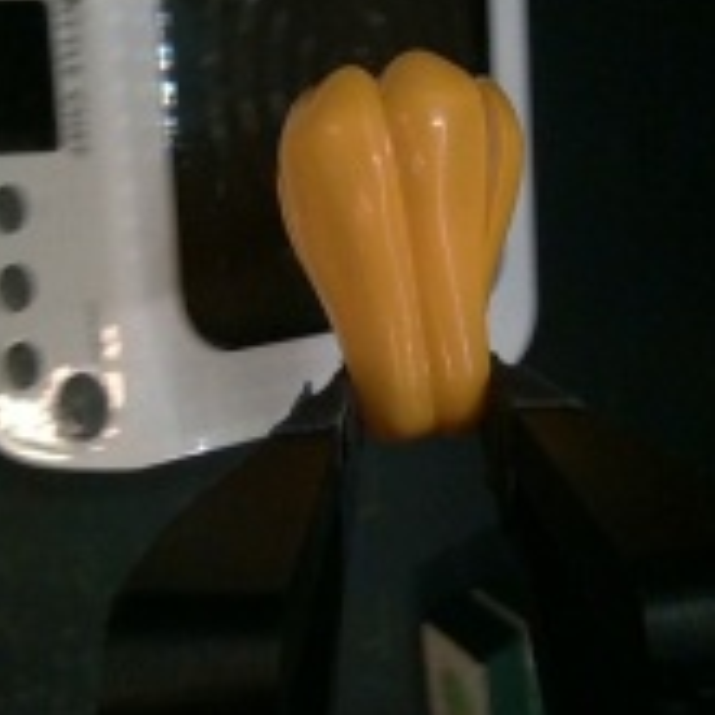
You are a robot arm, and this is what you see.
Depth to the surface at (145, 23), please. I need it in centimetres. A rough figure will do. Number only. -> 17
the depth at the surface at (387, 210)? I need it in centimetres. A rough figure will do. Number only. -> 12
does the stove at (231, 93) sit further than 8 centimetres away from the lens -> yes
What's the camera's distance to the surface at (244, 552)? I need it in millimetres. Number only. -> 82
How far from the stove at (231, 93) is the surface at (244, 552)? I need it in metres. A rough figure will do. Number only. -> 0.13
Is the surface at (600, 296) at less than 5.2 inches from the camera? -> no
